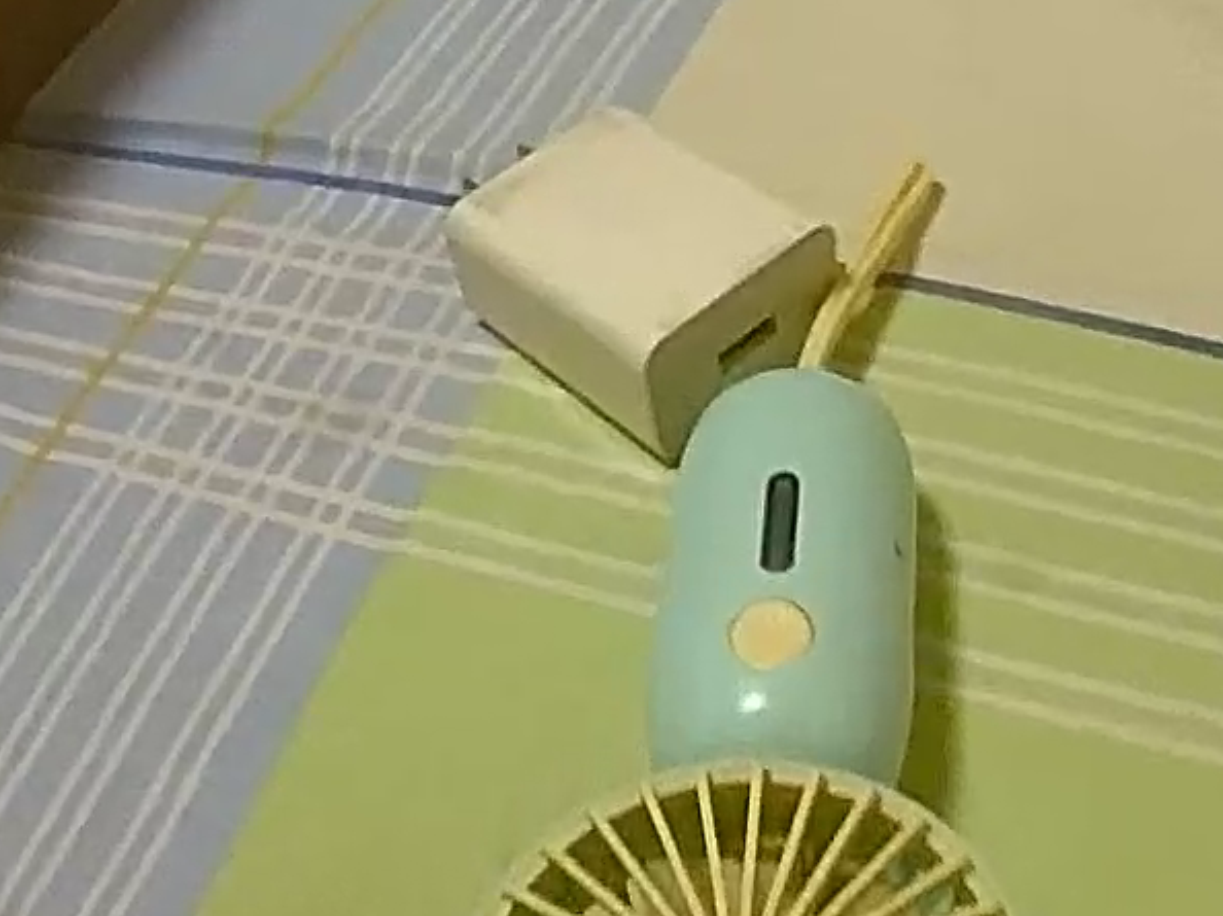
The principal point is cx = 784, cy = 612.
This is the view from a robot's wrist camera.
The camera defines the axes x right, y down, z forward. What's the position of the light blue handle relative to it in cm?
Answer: 0.5, -1.4, 19.8
